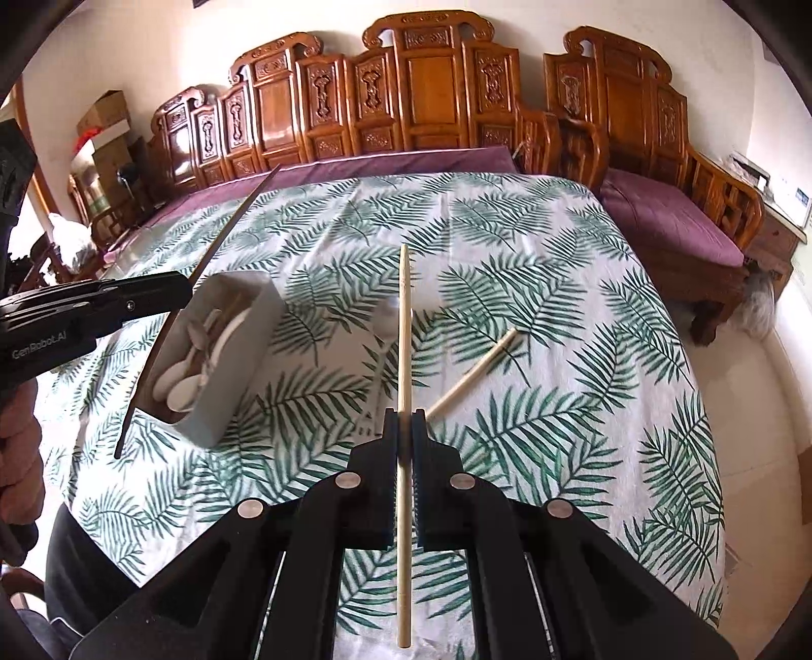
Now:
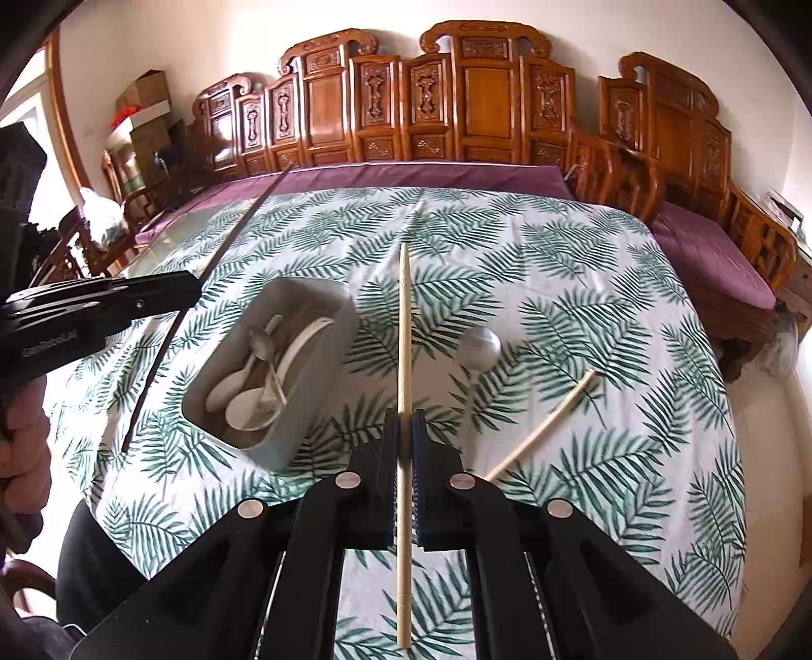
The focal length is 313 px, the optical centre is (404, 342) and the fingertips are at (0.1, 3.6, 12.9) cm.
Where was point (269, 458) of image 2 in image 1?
[204, 437]
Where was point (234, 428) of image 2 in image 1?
[174, 411]
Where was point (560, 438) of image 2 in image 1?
[476, 398]
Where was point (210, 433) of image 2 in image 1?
[161, 420]
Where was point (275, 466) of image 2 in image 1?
[209, 443]
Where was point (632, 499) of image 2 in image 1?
[566, 461]
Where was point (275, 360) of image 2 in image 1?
[210, 349]
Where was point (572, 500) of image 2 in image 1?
[493, 465]
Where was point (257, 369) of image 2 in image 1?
[197, 358]
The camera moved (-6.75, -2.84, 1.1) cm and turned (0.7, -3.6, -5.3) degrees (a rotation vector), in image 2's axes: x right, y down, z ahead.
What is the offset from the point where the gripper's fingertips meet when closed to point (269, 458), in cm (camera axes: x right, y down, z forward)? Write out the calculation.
In image 1: (204, 437)
Lens distortion: too large to triangulate
Depth ≈ 23.4 cm
Right of the camera ≈ -11.3 cm
Down from the camera ≈ 9.8 cm
From the fingertips = (right, down, depth) - fingertips = (-11.3, 9.8, 23.4) - (0.1, 3.6, 12.9) = (-11.4, 6.2, 10.5) cm
Between the fingers? no
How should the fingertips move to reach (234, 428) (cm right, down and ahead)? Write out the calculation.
In image 1: (174, 411)
Lens distortion: too large to triangulate
Depth ≈ 25.4 cm
Right of the camera ≈ -15.8 cm
Down from the camera ≈ 8.0 cm
From the fingertips = (right, down, depth) - fingertips = (-15.8, 8.0, 25.4) - (0.1, 3.6, 12.9) = (-15.9, 4.4, 12.5) cm
Between the fingers? no
